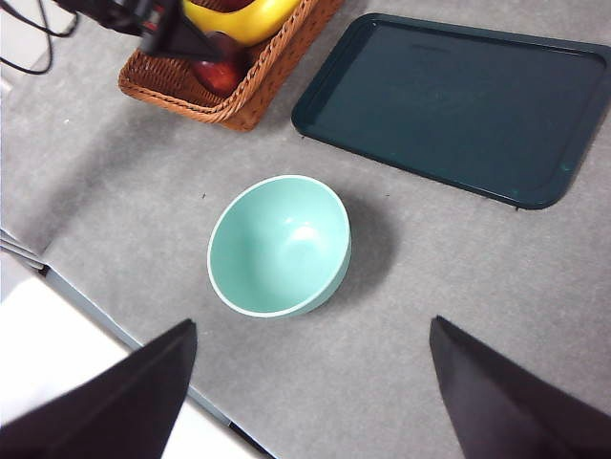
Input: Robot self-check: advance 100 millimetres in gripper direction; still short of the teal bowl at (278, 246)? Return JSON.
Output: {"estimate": true}
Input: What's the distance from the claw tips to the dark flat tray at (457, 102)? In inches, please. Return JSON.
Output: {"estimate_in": 13}
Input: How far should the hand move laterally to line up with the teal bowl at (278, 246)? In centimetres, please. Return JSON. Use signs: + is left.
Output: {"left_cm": 3}
